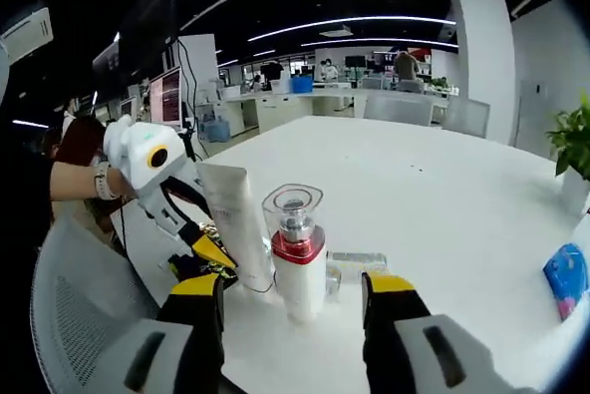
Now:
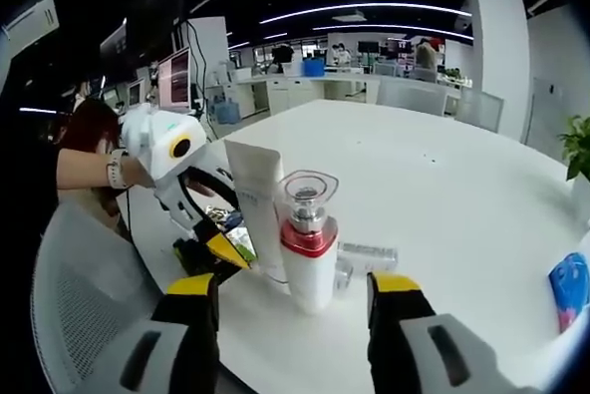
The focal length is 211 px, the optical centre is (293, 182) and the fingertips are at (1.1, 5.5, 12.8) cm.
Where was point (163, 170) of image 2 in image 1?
[144, 179]
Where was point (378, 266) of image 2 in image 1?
[369, 270]
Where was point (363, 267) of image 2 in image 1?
[354, 271]
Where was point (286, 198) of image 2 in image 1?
[274, 210]
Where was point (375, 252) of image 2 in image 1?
[364, 258]
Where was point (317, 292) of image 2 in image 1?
[308, 298]
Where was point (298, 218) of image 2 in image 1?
[287, 228]
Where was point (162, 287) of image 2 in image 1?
[159, 300]
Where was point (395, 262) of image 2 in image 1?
[384, 266]
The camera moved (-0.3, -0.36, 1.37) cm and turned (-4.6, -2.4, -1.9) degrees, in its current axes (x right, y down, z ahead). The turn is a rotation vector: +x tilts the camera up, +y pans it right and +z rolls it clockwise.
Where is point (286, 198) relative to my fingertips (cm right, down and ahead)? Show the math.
Match in image 1: (274, 210)
Lens distortion: small
With the camera's turn undone = (274, 210) rotated by (4.6, 2.4, 1.9) degrees = (282, 192)
Disparity in y = 192 − 198 = -6 px, too small to triangulate
Estimated depth ≈ 13.9 cm
Right of the camera = (x − centre x) × depth ÷ focal length = (286 − 293) × 13.9 ÷ 211 = -0.5 cm
Down from the camera = (y − centre y) × depth ÷ focal length = (198 − 182) × 13.9 ÷ 211 = 1.1 cm
From the fingertips = (right, down, depth) − fingertips = (-0.5, 1.1, 13.9) − (1.1, 5.5, 12.8) = (-1.6, -4.4, 1.1) cm
Would closing now pinch that exact spot? no
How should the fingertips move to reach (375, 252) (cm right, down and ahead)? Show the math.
Match in image 1: (364, 258)
Lens distortion: small
With the camera's turn undone = (364, 258) rotated by (4.6, 2.4, 1.9) degrees = (370, 243)
Disparity in y = 243 − 252 = -9 px, too small to triangulate
Estimated depth ≈ 24.0 cm
Right of the camera ≈ 10.3 cm
Down from the camera ≈ 8.9 cm
From the fingertips = (right, down, depth) − fingertips = (10.3, 8.9, 24.0) − (1.1, 5.5, 12.8) = (9.2, 3.4, 11.2) cm
Would closing now pinch that exact spot? no
